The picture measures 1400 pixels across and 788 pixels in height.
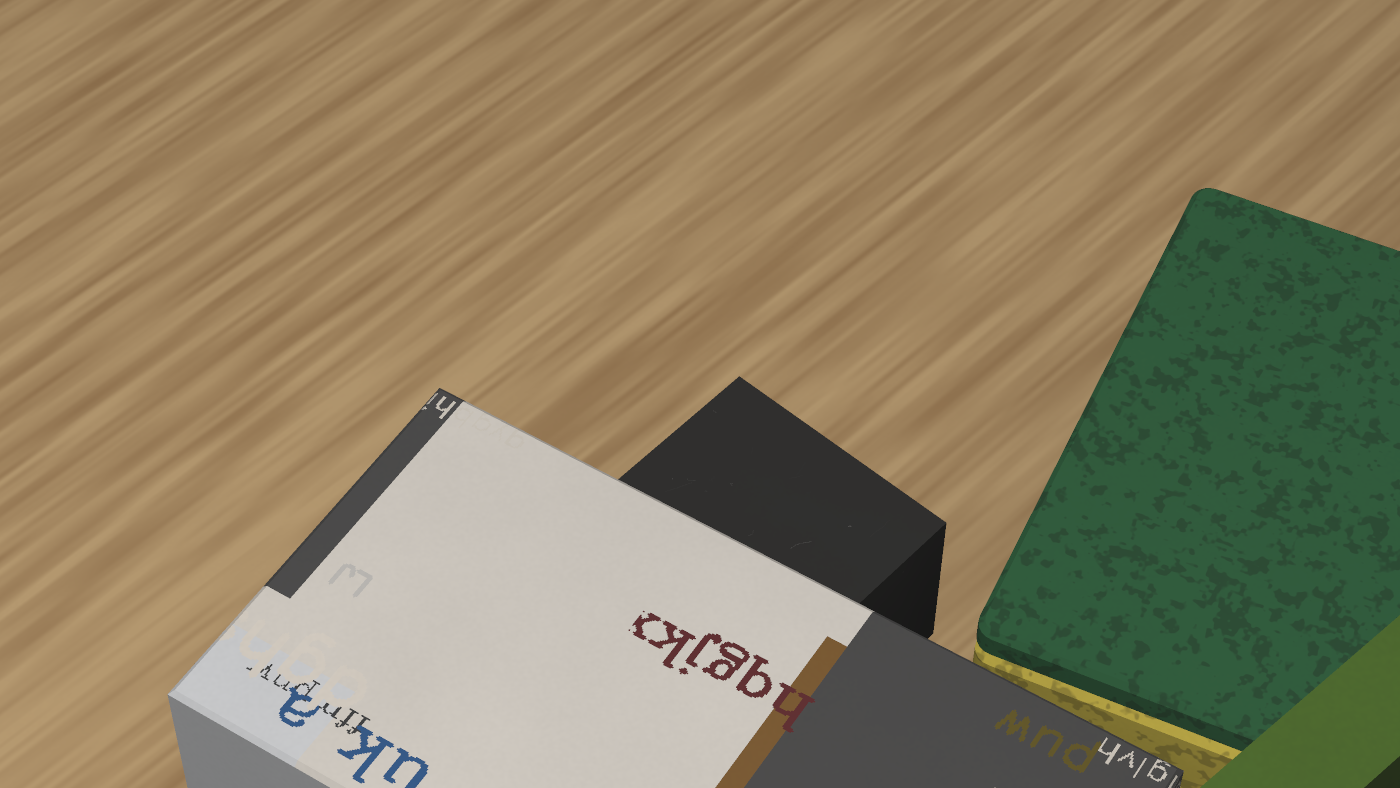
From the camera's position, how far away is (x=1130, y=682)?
49.3 centimetres

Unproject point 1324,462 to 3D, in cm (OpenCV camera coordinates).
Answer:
(10.2, 1.1, 52.1)

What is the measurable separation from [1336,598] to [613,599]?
0.402 feet

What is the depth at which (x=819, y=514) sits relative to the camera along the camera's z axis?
1.704 ft

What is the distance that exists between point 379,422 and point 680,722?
14.4 cm

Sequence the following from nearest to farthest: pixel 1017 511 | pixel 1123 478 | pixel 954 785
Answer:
pixel 954 785, pixel 1123 478, pixel 1017 511

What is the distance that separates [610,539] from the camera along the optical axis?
0.464m

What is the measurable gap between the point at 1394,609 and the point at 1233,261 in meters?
0.075

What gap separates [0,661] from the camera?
0.538 metres

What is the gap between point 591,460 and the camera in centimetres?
56.6

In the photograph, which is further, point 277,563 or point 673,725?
point 277,563

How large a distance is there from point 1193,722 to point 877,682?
0.068 m

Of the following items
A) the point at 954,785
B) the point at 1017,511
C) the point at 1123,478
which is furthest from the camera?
the point at 1017,511

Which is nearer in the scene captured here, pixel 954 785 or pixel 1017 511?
pixel 954 785

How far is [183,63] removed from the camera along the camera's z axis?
627 mm

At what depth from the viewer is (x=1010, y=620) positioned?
19.69 inches

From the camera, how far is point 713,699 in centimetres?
44.6

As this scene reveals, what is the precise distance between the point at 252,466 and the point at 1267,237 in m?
0.183

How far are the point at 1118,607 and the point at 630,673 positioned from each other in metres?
0.093

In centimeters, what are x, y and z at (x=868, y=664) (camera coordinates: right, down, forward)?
(2.4, 3.8, 45.0)

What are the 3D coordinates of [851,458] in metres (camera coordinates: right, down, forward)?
(0.025, 0.011, 0.527)

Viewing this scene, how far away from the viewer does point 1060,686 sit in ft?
1.645

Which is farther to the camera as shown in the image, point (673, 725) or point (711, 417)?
point (711, 417)
